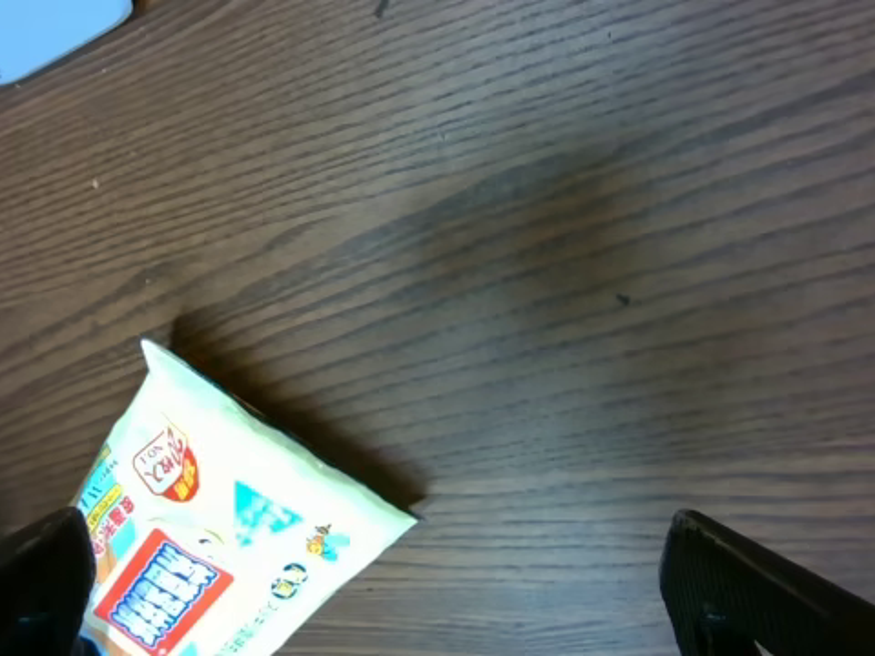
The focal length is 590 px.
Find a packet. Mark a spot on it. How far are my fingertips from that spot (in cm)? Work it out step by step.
Where the fingertips would meet: pixel (372, 542), depth: about 9.5 cm
Packet: pixel (236, 529), depth: about 25.4 cm
Forward = object depth - fingertip depth = 25.4 - 9.5 = 15.9 cm
Right of the fingertips: about -5.9 cm
Down from the fingertips: about 5.3 cm
Distance = sqrt(forward^2 + right^2 + down^2) = sqrt(15.9^2 + (-5.9)^2 + 5.3^2) = 17.8 cm
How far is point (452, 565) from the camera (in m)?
0.263
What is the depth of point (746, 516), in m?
0.221
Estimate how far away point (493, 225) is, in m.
0.217
